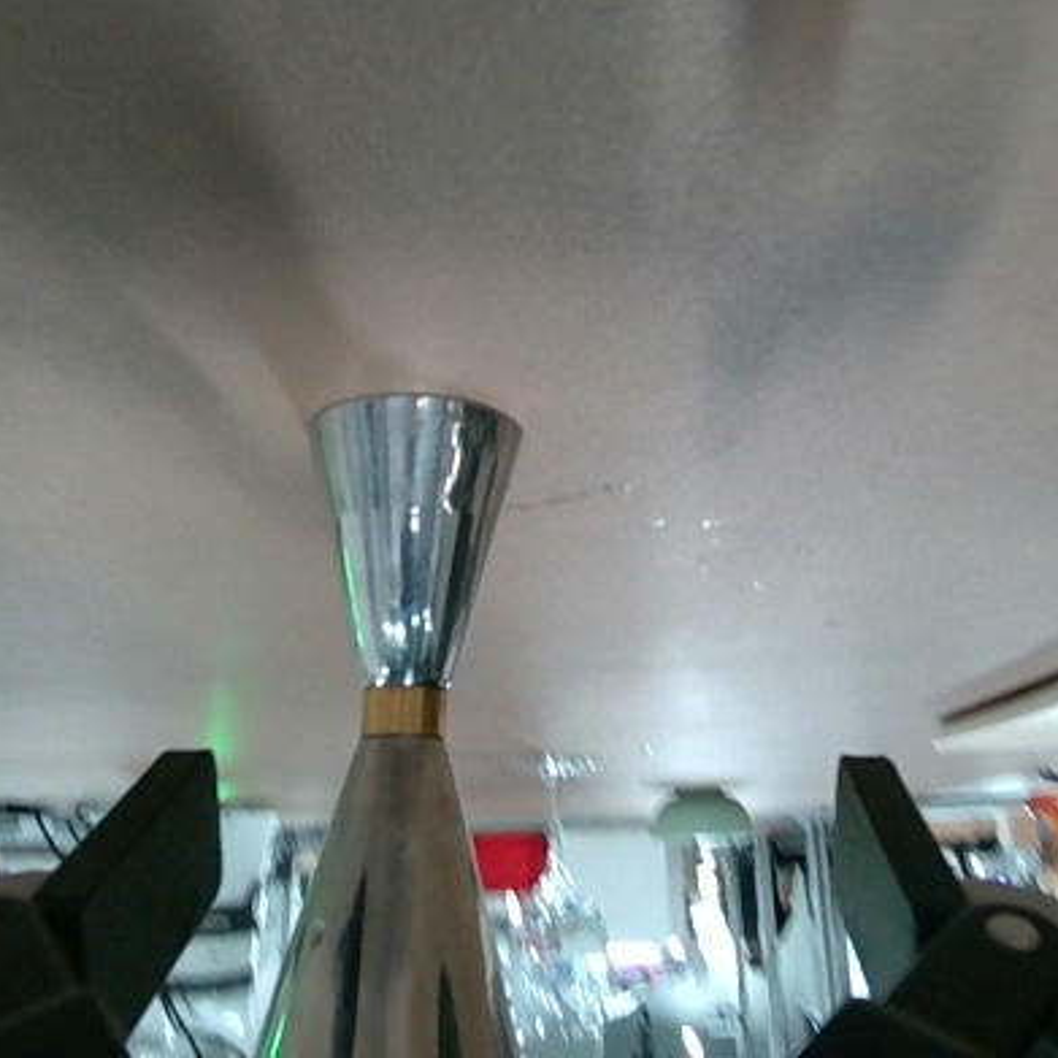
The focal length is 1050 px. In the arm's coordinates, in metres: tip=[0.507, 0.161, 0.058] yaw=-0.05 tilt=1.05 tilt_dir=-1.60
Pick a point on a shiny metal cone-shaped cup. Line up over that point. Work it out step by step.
Shiny metal cone-shaped cup: at (388, 970)
Spot straight below the gripper: (517, 422)
Error right in the image: about -0.021 m
Error up in the image: about 0.003 m
Image right, in the arm's axes = (cos(yaw), sin(yaw)) = (cos(-0.05), sin(-0.05)) = (0.999, -0.050)
Image up, in the arm's axes = (-sin(yaw), cos(yaw)) = (0.050, 0.999)
Move = error right * image right + error up * image up = -0.021 * (0.999, -0.050) + 0.003 * (0.050, 0.999) = (-0.021, 0.004) m
Goal = tip + move = (0.507, 0.161) + (-0.021, 0.004) = (0.486, 0.165) m
Length of the move = sqrt((-0.021)^2 + 0.004^2) = 0.021 m
Lined up already (within 0.02 m)? 0.021 >= 0.02, so no
